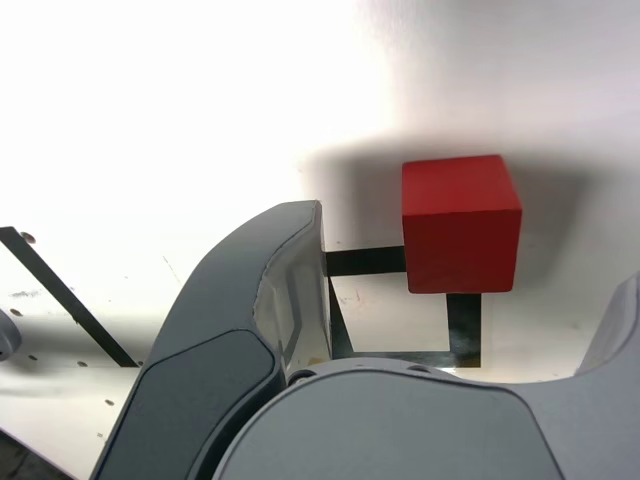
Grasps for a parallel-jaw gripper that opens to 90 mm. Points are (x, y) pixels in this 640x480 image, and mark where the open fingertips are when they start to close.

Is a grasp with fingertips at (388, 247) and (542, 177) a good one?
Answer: Yes

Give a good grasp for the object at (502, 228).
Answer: [[377, 213], [532, 203]]

